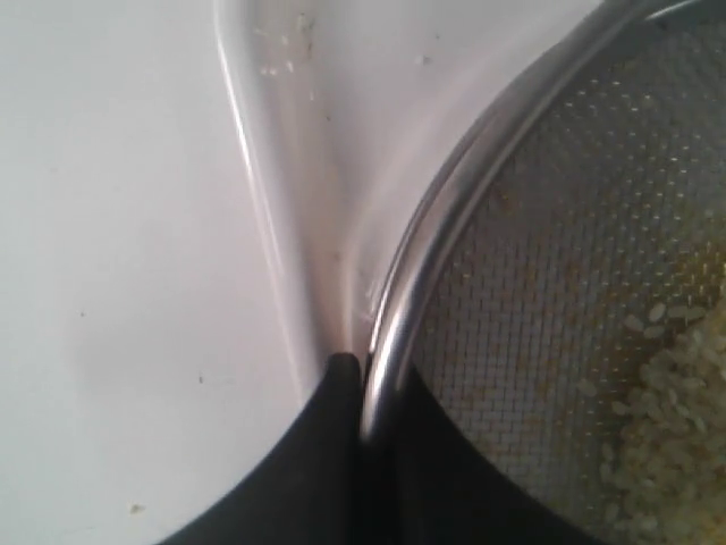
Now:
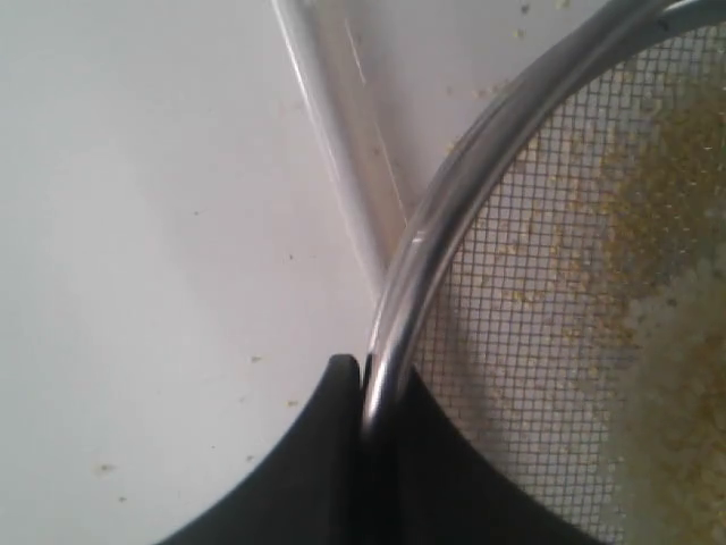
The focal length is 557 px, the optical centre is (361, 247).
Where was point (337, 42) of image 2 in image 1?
[290, 93]
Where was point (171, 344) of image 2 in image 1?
[24, 458]
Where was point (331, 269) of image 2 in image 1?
[253, 376]
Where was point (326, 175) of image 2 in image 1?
[259, 255]
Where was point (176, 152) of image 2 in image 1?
[63, 207]
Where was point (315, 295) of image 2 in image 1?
[228, 409]
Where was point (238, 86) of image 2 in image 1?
[157, 133]
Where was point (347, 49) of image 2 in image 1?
[303, 103]
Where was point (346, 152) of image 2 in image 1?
[288, 230]
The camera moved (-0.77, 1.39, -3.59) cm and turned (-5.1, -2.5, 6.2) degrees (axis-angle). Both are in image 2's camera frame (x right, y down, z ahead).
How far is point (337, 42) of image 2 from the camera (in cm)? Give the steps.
Match in image 1: (290, 93)
Lens distortion: small
Corrected for the turn = (290, 93) rotated by (5.1, 2.5, -6.2) degrees = (294, 47)
Disparity in x = 294 − 337 = -43 px
Pixels from centre = 294 − 361 = -67 px
Depth = (focal length × move right − pixels from centre × move ahead) ÷ disparity = (557 × (-0.77) − (-67) × (-3.59)) ÷ (-43) = (-428.89 − 240.53) ÷ (-43) = -669.42 ÷ (-43) = 15.6 cm
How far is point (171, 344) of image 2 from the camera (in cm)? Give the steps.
Match in image 1: (24, 458)
Lens distortion: small
Corrected for the turn = (24, 458) rotated by (5.1, 2.5, -6.2) degrees = (87, 430)
Disparity in y = 430 − 344 = 86 px
Pixels from centre = 430 − 247 = 183 px
Depth = (focal length × move down − pixels from centre × move ahead) ÷ disparity = (557 × 1.39 − 183 × (-3.59)) ÷ 86 = (774.23 − (-656.97)) ÷ 86 = 1431.2 ÷ 86 = 16.6 cm
